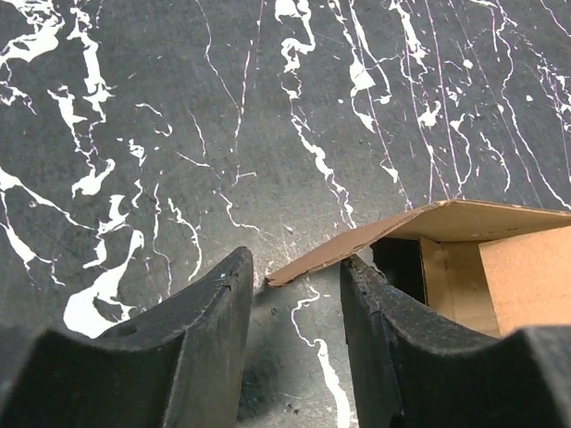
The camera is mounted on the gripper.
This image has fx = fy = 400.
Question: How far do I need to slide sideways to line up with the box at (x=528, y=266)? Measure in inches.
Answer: right by 3.4

